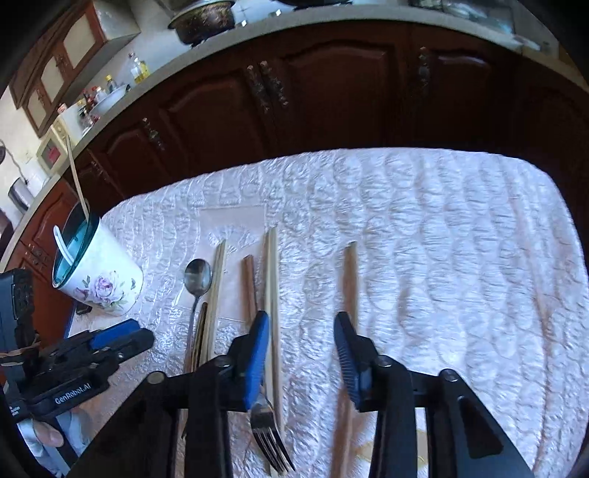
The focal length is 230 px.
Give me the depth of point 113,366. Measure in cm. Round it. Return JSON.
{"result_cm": 12}
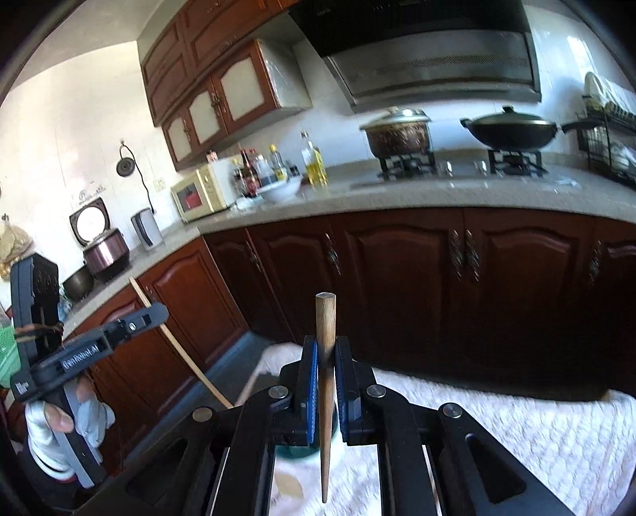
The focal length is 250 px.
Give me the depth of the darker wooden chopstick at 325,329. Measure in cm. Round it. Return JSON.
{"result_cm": 11}
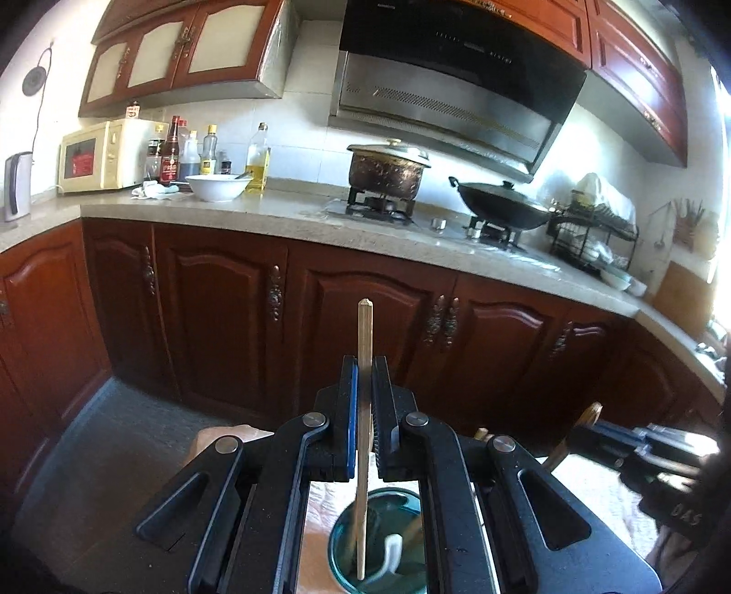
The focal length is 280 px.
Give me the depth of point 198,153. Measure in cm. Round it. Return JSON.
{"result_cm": 82}
